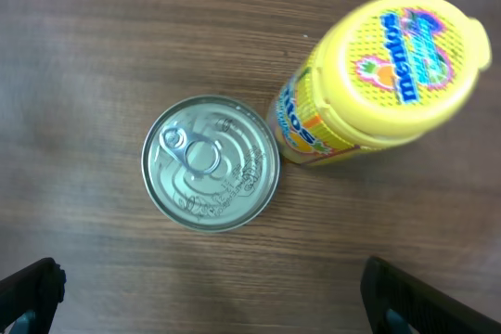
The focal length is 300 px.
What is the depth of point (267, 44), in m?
0.214
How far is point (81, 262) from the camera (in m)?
0.185
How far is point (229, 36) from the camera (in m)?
0.212
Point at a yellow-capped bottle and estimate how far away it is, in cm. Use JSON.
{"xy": [383, 82], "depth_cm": 11.0}
